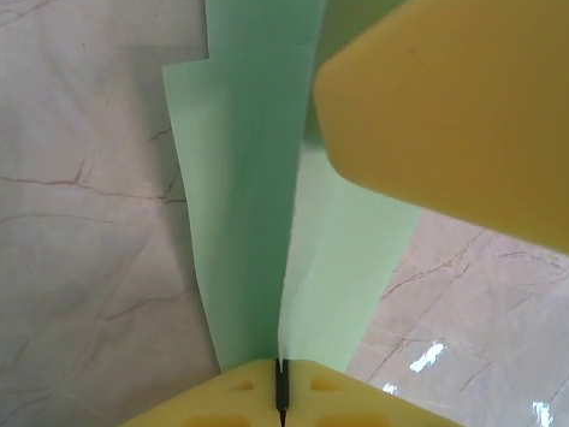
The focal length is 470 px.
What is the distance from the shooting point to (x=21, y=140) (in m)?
0.066

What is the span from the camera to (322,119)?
0.060 meters

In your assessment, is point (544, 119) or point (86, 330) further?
point (86, 330)

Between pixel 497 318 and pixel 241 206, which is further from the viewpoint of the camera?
pixel 497 318

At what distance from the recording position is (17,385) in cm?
6.8

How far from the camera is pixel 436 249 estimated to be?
5.08 inches

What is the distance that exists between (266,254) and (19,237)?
4.3 centimetres

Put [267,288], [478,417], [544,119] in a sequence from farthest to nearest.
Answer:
[478,417] > [267,288] > [544,119]

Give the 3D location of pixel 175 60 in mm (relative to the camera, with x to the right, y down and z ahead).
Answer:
(-19, -26, 79)

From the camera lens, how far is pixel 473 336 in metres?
0.144

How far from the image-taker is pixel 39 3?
66 millimetres

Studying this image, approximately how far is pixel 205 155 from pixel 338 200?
3.2cm

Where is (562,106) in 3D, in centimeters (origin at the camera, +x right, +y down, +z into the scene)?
(2.3, -0.9, 3.9)

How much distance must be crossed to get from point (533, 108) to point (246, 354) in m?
0.069

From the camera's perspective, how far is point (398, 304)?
121 mm

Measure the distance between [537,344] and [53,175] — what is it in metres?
0.171

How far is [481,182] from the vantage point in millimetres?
46

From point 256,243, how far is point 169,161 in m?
0.023

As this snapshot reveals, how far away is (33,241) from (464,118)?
0.196 ft

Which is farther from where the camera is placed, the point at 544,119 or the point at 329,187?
the point at 329,187

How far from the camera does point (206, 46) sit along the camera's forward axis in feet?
0.272

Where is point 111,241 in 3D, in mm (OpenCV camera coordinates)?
(-28, 4, 75)

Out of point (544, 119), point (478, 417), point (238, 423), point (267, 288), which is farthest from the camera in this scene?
point (478, 417)
